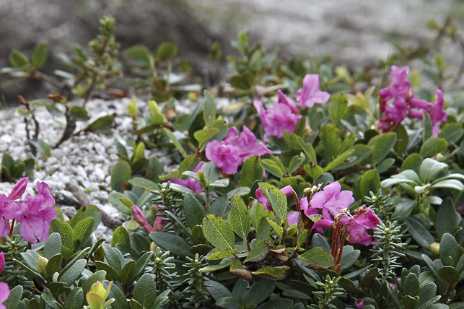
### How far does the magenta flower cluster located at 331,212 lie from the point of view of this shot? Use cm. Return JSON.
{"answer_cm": 44.1}

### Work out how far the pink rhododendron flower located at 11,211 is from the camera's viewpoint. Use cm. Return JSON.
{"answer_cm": 43.8}

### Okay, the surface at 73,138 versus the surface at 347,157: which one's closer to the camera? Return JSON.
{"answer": "surface at 347,157"}

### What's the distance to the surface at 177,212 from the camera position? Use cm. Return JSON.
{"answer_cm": 49.2}

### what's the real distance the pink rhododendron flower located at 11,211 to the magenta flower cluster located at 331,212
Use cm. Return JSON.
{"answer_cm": 17.6}

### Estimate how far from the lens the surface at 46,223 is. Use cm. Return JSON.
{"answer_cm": 45.4}

